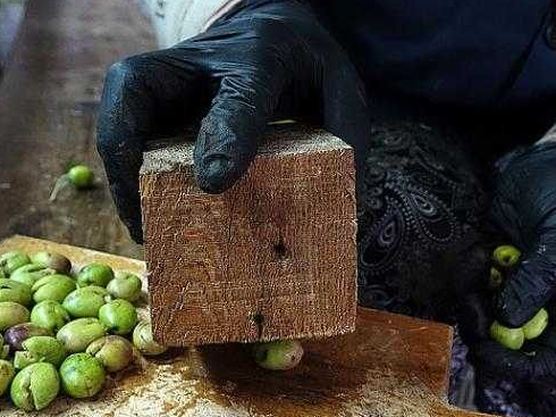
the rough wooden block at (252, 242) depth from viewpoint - 0.49 m
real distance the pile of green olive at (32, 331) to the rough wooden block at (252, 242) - 0.13 m
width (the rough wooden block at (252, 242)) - 0.10 m
